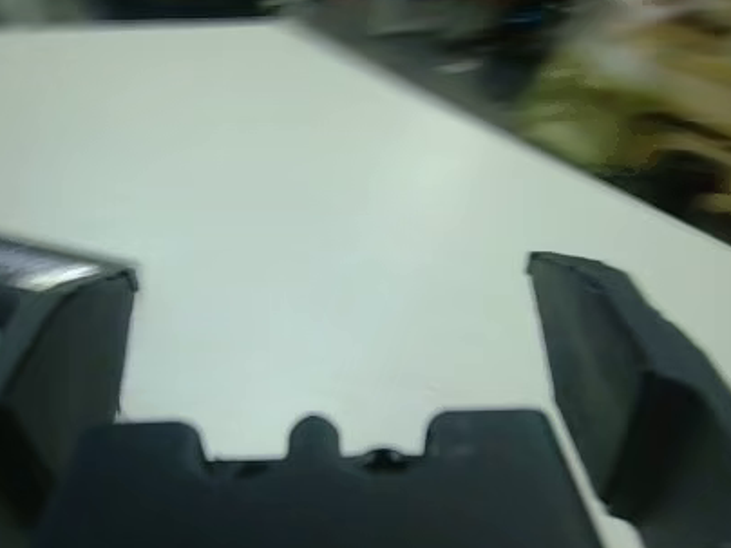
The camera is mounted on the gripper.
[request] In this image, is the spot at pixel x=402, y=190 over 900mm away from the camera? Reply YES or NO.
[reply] NO
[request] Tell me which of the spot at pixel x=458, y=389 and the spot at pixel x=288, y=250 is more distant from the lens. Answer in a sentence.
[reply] Out of the spot at pixel x=458, y=389 and the spot at pixel x=288, y=250, the one further from the camera is the spot at pixel x=288, y=250.
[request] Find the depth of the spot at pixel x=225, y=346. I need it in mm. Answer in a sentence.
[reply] Along the camera's viewing axis, the spot at pixel x=225, y=346 is 309mm out.
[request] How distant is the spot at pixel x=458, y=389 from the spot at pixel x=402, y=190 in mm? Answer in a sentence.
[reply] The straight-line distance between the spot at pixel x=402, y=190 and the spot at pixel x=458, y=389 is 247mm.
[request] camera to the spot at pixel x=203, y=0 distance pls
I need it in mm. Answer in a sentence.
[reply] Looking through the camera, the spot at pixel x=203, y=0 is about 1780mm away.
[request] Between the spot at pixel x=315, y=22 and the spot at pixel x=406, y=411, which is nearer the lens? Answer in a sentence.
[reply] For the spot at pixel x=406, y=411 versus the spot at pixel x=315, y=22, closer to the camera is the spot at pixel x=406, y=411.
